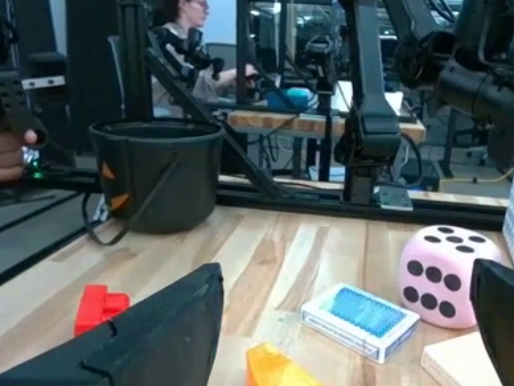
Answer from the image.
Give the distance from the end effector fingertips to the pink die. About 31.3 cm from the pink die.
